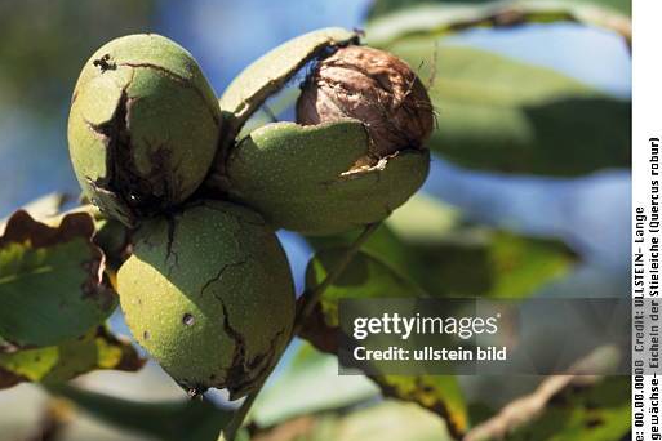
How much distance separates the camera from the green walnut husk at pixel (314,152)?
A. 4.2 inches
B. 15.6 inches
C. 29.9 inches
D. 8.1 inches
B

closer one? the spot at (476,194) / the cracked walnut husk at pixel (208,295)
A. the spot at (476,194)
B. the cracked walnut husk at pixel (208,295)
B

Camera distance of the spot at (127,63)?
A. 15.3 inches
B. 7.3 inches
A

